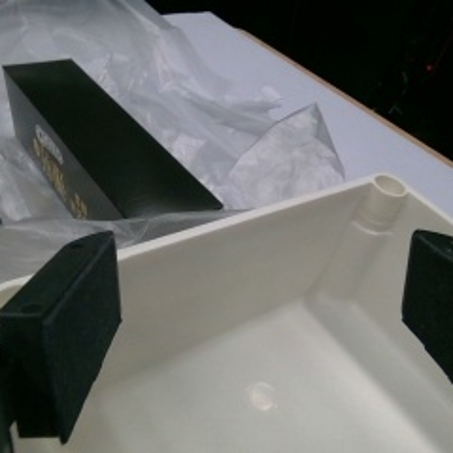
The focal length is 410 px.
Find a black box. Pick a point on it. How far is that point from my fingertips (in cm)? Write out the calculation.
Where the fingertips would meet: at (258, 250), depth ≈ 11.2 cm
Black box: at (116, 176), depth ≈ 20.6 cm
Ahead = object depth - fingertip depth = 20.6 - 11.2 = 9.4 cm
Right of the fingertips ≈ -6.4 cm
Down from the fingertips ≈ -3.2 cm
Total distance = sqrt(ahead^2 + right^2 + down^2) = sqrt(9.4^2 + (-6.4)^2 + (-3.2)^2) = 11.8 cm
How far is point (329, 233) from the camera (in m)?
0.211
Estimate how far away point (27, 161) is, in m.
0.280
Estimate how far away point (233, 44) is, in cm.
54.1
